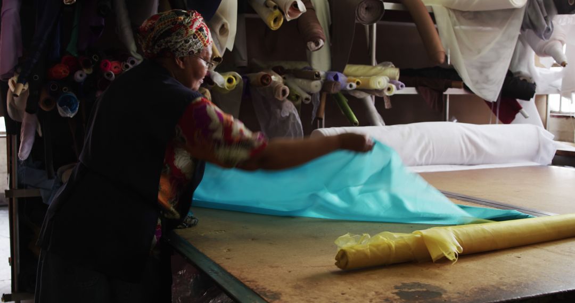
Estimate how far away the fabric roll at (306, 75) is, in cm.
280.5
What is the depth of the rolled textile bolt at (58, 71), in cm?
221.1
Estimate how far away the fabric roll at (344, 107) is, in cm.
304.7
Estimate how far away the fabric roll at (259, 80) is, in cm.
265.0
